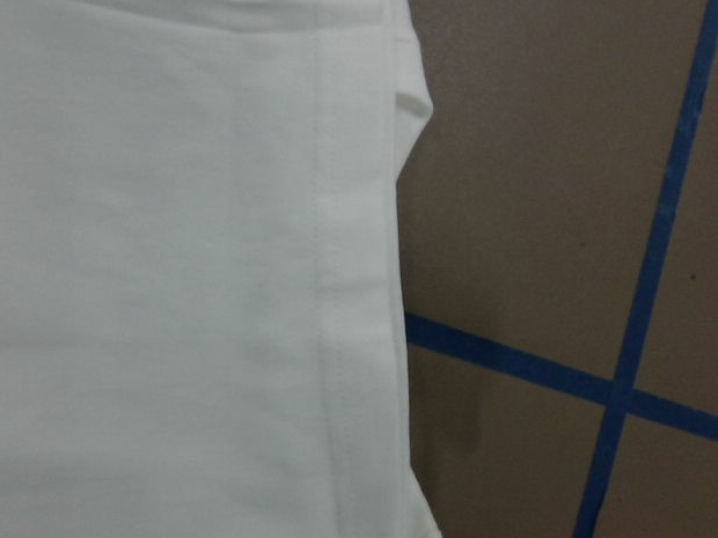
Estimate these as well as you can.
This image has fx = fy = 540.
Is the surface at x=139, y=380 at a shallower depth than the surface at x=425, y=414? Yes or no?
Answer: Yes.
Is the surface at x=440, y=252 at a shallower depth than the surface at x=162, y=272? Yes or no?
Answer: No.
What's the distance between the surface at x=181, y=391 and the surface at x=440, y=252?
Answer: 3.8 in.
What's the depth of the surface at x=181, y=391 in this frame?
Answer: 6.2 in.
